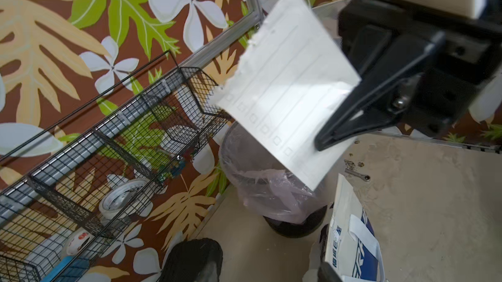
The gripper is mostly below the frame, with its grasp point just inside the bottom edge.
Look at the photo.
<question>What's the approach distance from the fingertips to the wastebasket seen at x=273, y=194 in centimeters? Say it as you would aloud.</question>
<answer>Twenty-four centimetres.</answer>
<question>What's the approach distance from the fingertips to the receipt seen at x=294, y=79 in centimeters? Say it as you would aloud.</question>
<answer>Seven centimetres.</answer>
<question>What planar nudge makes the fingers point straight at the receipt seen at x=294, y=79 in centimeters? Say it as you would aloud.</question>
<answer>Right two centimetres, up seven centimetres.</answer>
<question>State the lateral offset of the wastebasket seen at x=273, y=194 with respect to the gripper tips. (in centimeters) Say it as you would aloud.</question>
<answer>Right one centimetre.</answer>
